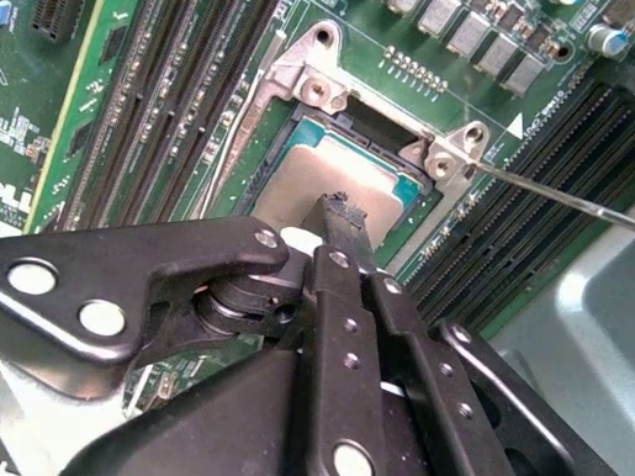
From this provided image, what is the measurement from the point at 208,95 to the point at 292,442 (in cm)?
11.1

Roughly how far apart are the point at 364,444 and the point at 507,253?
0.131m

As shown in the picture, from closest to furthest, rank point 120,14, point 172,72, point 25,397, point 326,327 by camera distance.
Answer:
1. point 25,397
2. point 326,327
3. point 120,14
4. point 172,72

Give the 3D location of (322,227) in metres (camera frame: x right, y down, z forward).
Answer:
(0.001, -0.003, 0.144)

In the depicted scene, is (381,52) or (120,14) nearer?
(120,14)

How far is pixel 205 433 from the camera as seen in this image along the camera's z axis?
0.200 ft

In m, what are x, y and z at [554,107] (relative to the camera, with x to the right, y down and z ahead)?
(0.073, -0.040, 0.154)

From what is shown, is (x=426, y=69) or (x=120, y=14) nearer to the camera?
(x=120, y=14)

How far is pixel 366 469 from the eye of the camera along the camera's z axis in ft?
0.200

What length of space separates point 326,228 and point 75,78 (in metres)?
0.074

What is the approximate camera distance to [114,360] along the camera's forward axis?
0.208ft

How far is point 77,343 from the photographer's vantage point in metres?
0.061

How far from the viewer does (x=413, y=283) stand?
184 mm

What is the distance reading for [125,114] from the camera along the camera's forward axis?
14.7 centimetres

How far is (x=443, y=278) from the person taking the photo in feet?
0.599

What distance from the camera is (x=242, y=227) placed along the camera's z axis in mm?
111

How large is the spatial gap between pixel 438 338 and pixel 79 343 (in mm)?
84

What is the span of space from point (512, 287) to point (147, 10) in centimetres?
15.4

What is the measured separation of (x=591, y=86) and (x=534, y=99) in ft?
0.049

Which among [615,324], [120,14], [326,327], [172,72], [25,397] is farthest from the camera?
[615,324]

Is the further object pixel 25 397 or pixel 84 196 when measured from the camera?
pixel 84 196

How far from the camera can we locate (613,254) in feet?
0.578

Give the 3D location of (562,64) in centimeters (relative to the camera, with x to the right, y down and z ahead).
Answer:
(7.2, -5.1, 14.8)
